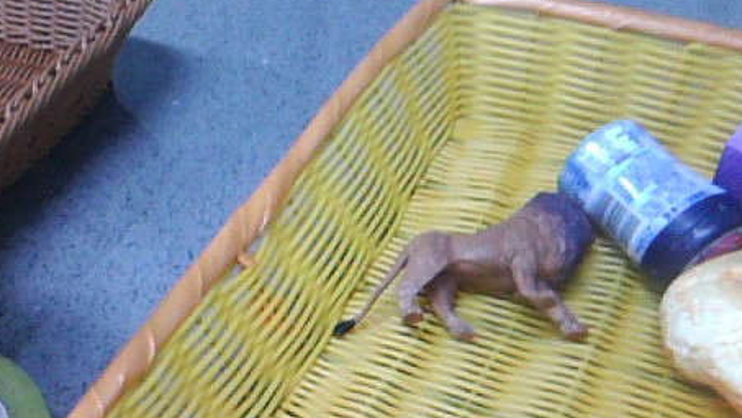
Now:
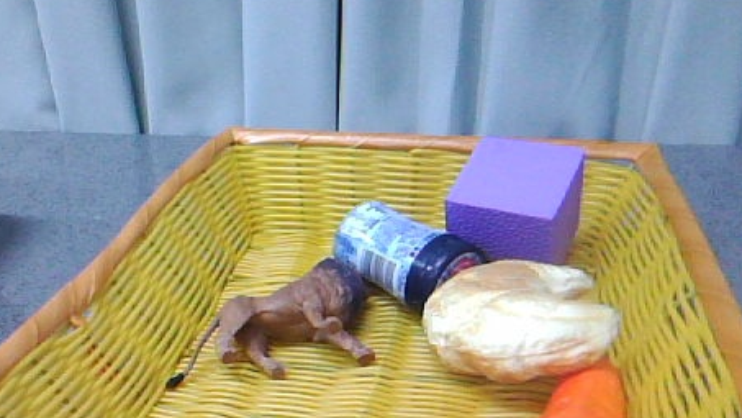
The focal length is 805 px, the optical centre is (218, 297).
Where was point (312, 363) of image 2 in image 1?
[507, 325]
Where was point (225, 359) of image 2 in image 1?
[407, 317]
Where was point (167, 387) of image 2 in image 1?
[335, 333]
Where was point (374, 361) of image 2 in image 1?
[584, 338]
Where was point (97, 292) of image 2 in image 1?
[270, 219]
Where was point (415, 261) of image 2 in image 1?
[668, 226]
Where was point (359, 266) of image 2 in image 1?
[589, 206]
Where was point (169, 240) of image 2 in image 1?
[359, 139]
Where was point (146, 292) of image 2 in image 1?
[324, 211]
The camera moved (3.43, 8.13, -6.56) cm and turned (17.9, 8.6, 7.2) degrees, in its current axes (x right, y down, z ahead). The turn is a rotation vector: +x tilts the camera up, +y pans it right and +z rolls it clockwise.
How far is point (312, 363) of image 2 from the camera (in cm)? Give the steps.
In image 1: (507, 325)
Lens distortion: small
With the camera's turn undone = (507, 325) rotated by (-17.9, -8.6, -7.2) degrees = (405, 551)
Shift in y = 551 - 363 = 188 px
Pixels from centre = 551 - 297 = 254 px
Depth = (focal length × move down - pixels from centre × move ahead) / shift = (805 × 8.13 - 254 × (-6.56)) / 188 = (6544.65 - (-1666.24)) / 188 = 8210.89 / 188 = 43.7 cm
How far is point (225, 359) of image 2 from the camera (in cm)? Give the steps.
In image 1: (407, 317)
Lens distortion: small
With the camera's turn undone = (407, 317) rotated by (-17.9, -8.6, -7.2) degrees = (306, 558)
Shift in y = 558 - 359 = 199 px
Pixels from centre = 558 - 297 = 261 px
Depth = (focal length × move down - pixels from centre × move ahead) / shift = (805 × 8.13 - 261 × (-6.56)) / 199 = (6544.65 - (-1712.16)) / 199 = 8256.81 / 199 = 41.5 cm
